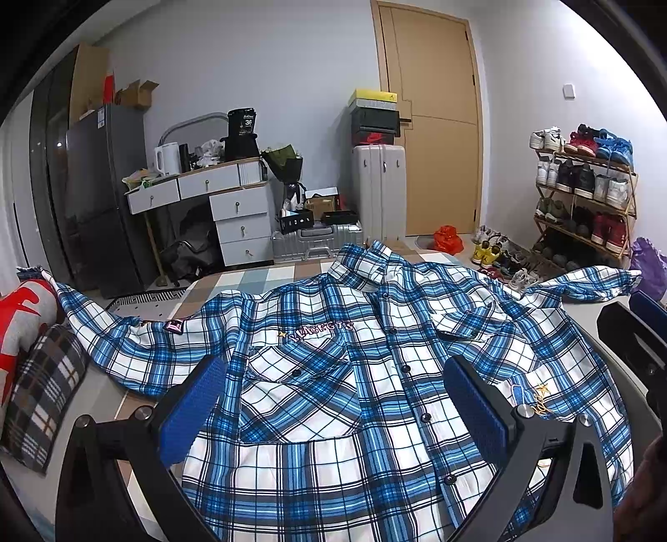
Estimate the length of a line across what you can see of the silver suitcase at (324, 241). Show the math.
Actual size ~ 47.1 cm
Edges: (273, 247), (363, 238)
Apparent size = sqrt((363 - 273)**2 + (247 - 238)**2) = 90 px
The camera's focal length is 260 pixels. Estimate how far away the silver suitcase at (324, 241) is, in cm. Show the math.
Distance from the camera = focal length * actual size / apparent size = 260 * 47.1 / 90 = 136.1 cm
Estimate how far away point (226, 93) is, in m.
1.384
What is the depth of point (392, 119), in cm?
132.6
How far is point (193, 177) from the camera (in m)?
1.267
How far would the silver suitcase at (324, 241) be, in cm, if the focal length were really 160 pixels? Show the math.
Distance from the camera = focal length * actual size / apparent size = 160 * 47.1 / 90 = 83.7 cm
